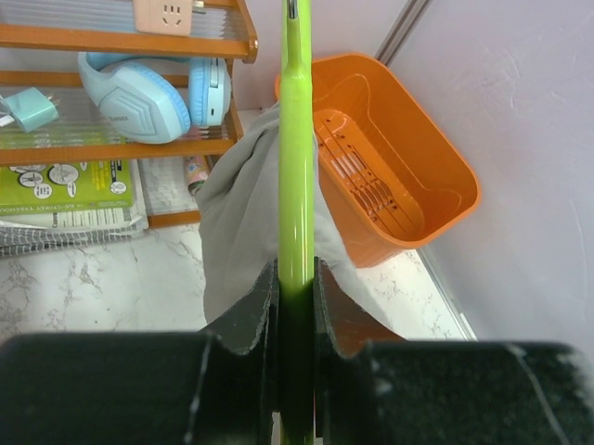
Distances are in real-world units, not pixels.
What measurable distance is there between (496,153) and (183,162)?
1.788ft

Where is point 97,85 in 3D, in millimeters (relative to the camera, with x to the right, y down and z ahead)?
(-244, -165, 429)

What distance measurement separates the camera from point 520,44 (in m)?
0.555

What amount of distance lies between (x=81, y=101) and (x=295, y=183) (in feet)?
1.632

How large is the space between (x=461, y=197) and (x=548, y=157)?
155 mm

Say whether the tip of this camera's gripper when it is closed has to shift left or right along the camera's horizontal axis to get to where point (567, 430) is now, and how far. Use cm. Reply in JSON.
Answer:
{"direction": "right", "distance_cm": 2.3}

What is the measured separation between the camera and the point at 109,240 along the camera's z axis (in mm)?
547

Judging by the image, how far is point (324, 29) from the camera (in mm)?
663

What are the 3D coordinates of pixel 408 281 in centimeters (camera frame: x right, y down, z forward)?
(21.0, 11.4, 71.9)

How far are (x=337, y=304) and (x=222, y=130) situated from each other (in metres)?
0.487

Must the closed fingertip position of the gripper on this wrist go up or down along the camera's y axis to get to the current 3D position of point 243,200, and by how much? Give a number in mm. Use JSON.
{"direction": "up", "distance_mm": 34}

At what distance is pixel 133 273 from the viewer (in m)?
0.559

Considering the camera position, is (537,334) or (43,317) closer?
(43,317)

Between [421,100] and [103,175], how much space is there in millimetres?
606

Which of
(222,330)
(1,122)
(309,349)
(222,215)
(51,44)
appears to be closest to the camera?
(222,330)

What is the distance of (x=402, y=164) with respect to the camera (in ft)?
2.548

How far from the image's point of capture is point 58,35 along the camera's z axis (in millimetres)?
354

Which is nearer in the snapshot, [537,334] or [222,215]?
[222,215]

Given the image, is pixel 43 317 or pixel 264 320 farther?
pixel 43 317

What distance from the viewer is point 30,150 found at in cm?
43.0

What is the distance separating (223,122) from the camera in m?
0.542

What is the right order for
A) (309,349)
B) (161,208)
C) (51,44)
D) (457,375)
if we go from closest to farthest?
(457,375)
(309,349)
(51,44)
(161,208)

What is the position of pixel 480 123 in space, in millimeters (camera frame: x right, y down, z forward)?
(317, -179, 643)

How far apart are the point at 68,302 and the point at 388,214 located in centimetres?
57.8

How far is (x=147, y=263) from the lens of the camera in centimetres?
57.3

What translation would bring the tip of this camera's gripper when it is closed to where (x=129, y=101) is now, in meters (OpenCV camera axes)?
(-0.198, -0.160, 0.267)

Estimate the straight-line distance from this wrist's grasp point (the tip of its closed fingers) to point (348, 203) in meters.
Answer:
0.419
